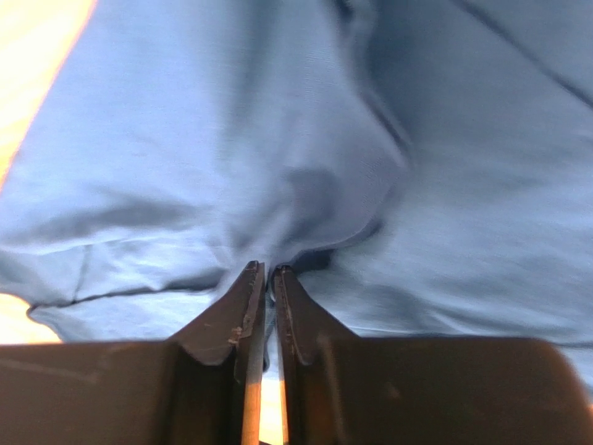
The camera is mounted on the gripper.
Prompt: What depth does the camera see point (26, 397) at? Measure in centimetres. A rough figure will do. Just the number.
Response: 3

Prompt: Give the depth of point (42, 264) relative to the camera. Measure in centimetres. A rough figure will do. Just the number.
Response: 36

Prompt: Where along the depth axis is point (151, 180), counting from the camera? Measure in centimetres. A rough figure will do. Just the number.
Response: 22

